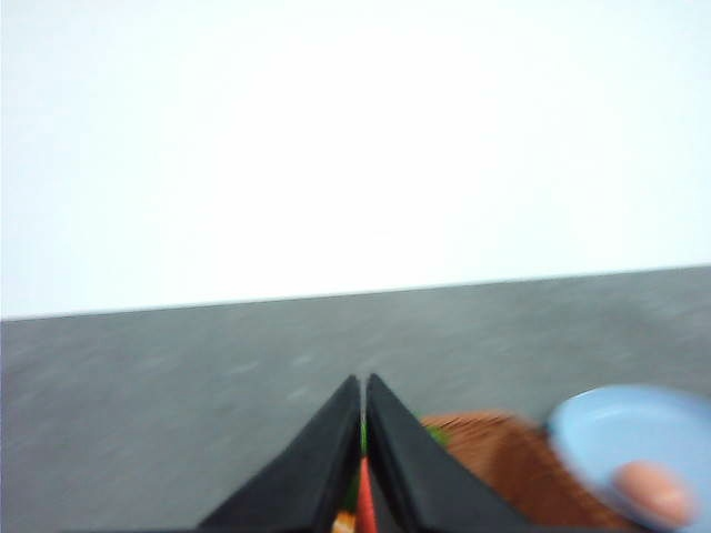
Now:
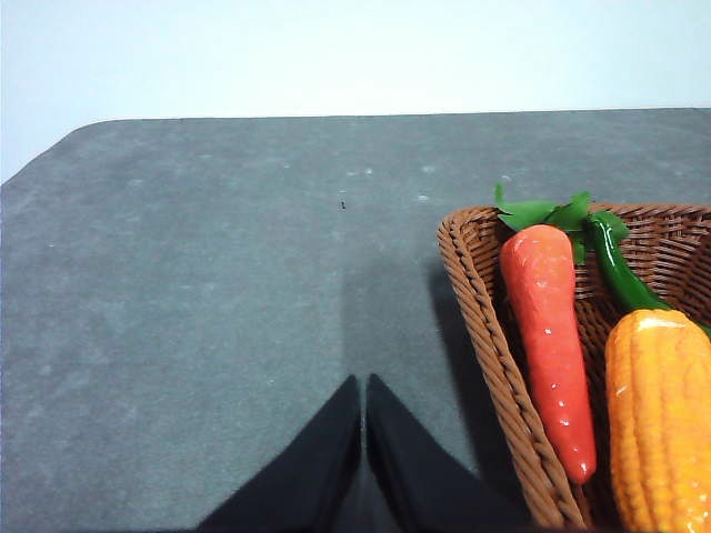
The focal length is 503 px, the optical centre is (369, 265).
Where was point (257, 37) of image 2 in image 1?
[144, 245]
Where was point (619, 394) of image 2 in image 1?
out of view
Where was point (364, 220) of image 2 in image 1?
[244, 424]
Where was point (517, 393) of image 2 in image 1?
out of view
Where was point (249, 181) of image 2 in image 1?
[134, 388]
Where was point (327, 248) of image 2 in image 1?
[208, 460]
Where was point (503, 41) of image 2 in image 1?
[360, 240]
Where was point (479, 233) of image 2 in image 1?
hidden
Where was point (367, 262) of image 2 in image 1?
[245, 473]
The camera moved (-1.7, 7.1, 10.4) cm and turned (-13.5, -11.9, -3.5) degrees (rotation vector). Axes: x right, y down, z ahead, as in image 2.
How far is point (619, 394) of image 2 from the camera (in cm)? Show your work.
Match in image 1: out of view, so can't triangulate
Estimated depth: about 21.9 cm
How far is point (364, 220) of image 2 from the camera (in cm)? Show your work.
Match in image 1: (244, 424)
Lens distortion: small
Without the rotation = (244, 424) rotated by (13.5, 11.9, 3.5) degrees = (349, 293)
Shift in y = 293 - 220 = 73 px
Pixels from centre = 293 - 265 = 28 px
Depth = (focal length * move down - pixels from centre * move ahead) / shift = (503 * 7.1 - 28 * 10.4) / 73 = (3571.3 - 291.2) / 73 = 3280.1 / 73 = 44.9 cm
